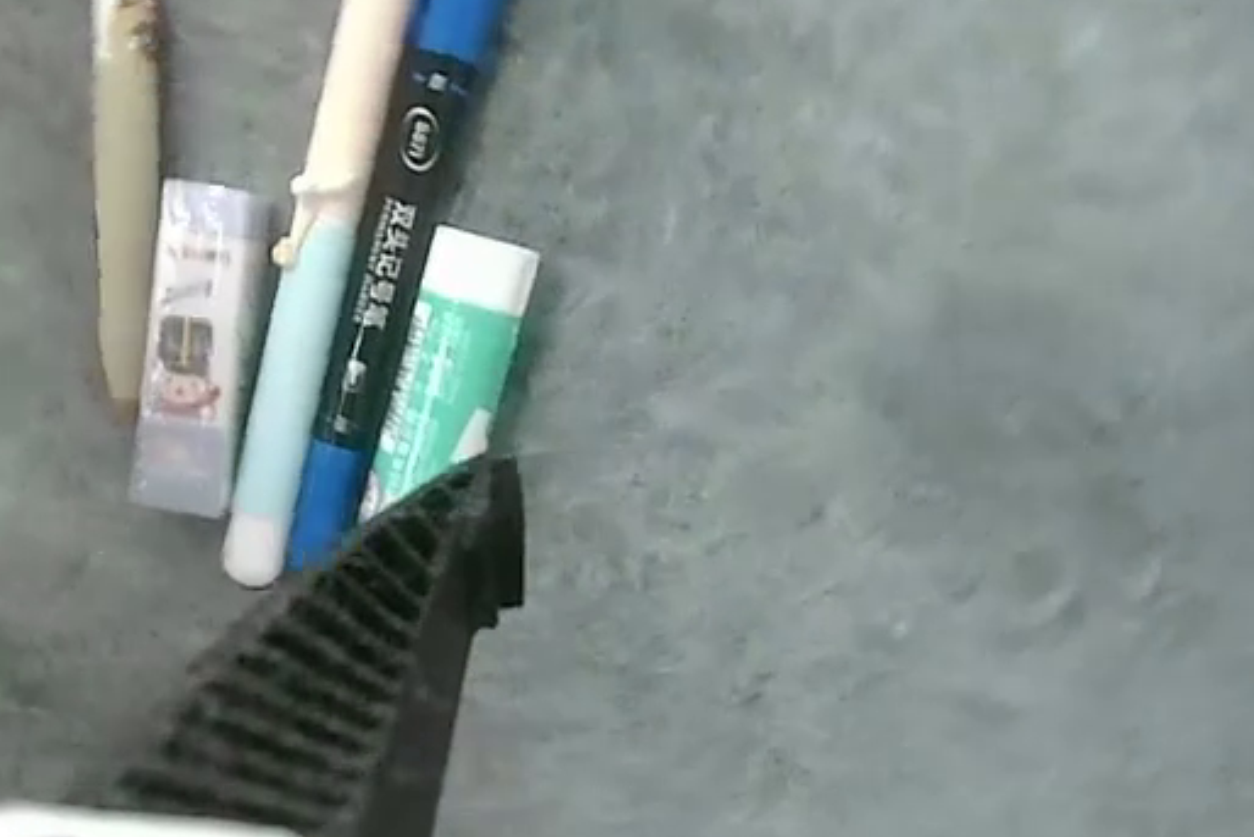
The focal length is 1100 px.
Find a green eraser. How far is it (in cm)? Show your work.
Location: (445, 369)
Endpoints: (400, 369), (501, 396)
Apparent size = √((501 − 400)² + (396 − 369)²) = 105 px
True size ≈ 1.8 cm
Distance = focal length × true size / apparent size = 1100 × 1.8 / 105 = 18.9 cm
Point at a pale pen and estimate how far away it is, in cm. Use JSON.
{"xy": [335, 211], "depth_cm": 19.4}
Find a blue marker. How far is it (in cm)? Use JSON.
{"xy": [420, 186], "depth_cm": 19.5}
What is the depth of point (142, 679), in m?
0.20
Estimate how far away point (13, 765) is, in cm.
20.7
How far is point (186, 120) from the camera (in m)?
0.20
